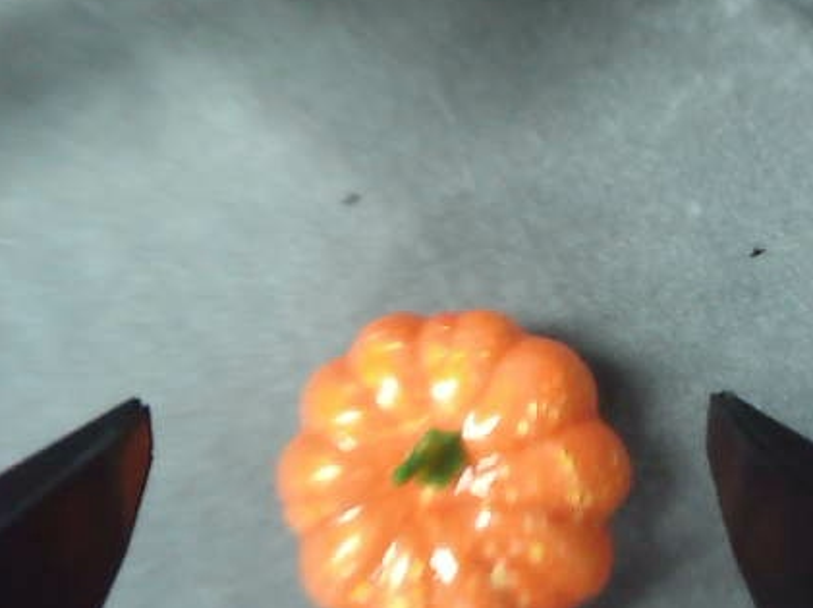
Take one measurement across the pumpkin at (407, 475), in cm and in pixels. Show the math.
Actual span ~ 7.9 cm
Endpoints: (285, 449), (611, 520)
Span in pixels = sqrt((611 - 285)**2 + (520 - 449)**2) = 334 px
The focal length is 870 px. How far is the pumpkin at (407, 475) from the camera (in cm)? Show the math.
Depth = focal length * actual span / span in pixels = 870 * 7.9 / 334 = 20.6 cm
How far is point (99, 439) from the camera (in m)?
0.107
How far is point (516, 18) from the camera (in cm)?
28.5
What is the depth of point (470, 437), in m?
0.198
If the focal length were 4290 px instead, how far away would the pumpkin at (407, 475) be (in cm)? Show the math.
Depth = focal length * actual span / span in pixels = 4290 * 7.9 / 334 = 101.5 cm
